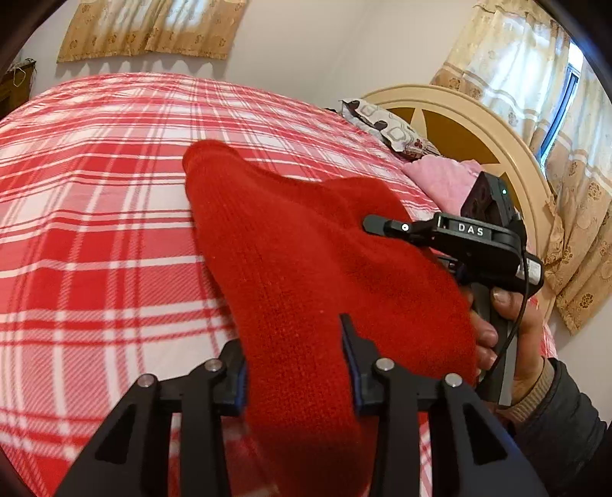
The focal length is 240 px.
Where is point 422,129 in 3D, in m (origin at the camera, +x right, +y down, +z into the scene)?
(0.695, -0.733, 1.019)

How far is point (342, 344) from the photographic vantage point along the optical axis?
0.091 meters

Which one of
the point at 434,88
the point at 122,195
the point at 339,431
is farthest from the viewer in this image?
the point at 434,88

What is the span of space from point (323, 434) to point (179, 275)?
132 mm

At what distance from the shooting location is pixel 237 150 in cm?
31.4

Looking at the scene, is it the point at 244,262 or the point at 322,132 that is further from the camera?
the point at 322,132

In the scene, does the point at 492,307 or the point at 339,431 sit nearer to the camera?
the point at 339,431

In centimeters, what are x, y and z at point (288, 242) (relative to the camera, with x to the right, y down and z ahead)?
(-0.5, -0.9, 11.2)

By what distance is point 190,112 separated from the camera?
0.379 meters

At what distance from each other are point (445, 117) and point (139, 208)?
1371 mm

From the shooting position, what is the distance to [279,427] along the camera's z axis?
6.8 centimetres

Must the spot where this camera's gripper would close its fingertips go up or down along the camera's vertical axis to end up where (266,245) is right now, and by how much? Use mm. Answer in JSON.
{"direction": "up", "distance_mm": 42}

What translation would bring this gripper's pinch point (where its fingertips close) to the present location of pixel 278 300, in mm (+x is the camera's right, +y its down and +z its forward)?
(-8, -19, -38)

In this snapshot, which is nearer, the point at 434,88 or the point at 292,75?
the point at 434,88

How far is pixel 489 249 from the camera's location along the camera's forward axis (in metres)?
0.115

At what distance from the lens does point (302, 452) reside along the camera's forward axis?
63mm

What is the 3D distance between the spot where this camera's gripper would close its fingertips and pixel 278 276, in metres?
0.043

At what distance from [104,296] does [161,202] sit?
0.346 ft

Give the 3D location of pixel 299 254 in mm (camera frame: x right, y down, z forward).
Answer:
(0, -3, 109)

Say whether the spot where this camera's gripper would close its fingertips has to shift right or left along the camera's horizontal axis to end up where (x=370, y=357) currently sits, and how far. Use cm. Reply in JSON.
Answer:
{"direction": "right", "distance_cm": 2.8}

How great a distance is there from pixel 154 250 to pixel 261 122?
44.3cm

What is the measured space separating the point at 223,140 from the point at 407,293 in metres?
0.341

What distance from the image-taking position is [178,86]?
0.530 m

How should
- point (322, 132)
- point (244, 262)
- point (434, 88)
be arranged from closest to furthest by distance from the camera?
1. point (244, 262)
2. point (322, 132)
3. point (434, 88)

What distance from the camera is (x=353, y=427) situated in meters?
0.066

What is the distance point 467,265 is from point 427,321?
64 mm

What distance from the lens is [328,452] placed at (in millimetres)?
63
